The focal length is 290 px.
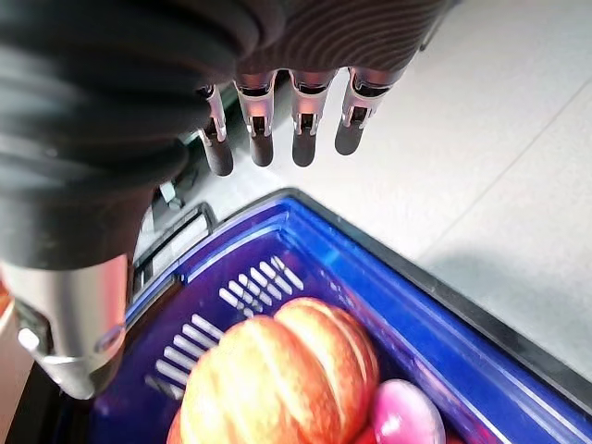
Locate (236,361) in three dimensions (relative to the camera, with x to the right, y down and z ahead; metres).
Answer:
(-0.034, 0.094, 0.219)

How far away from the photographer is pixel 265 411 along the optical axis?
194 millimetres

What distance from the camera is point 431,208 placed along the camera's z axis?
0.581 metres

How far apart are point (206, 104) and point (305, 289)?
28.1cm

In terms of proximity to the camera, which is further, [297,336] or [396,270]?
[297,336]

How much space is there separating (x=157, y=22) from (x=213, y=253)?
0.861 feet

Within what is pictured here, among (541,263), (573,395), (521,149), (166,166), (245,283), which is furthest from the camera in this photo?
(521,149)

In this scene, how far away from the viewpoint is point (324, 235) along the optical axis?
8.90 inches

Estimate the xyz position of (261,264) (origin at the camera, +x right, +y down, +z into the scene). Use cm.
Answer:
(-2.2, 3.0, 30.7)

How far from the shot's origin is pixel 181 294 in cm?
30.9

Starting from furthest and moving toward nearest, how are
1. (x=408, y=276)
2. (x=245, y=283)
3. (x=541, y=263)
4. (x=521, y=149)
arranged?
(x=521, y=149) → (x=541, y=263) → (x=245, y=283) → (x=408, y=276)

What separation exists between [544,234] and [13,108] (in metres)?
0.615

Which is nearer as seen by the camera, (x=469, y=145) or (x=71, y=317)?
(x=71, y=317)

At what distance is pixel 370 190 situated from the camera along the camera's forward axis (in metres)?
0.679

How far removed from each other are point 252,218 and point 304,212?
57 millimetres

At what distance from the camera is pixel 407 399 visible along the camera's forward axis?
23.2 cm

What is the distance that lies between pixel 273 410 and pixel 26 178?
0.647 ft

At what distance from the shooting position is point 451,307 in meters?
0.155

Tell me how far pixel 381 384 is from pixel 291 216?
0.165 meters

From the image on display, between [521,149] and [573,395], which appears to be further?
[521,149]

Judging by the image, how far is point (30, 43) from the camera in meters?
0.036

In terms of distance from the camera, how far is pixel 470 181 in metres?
0.564

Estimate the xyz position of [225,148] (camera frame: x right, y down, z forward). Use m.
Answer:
(-0.032, -0.049, 0.162)
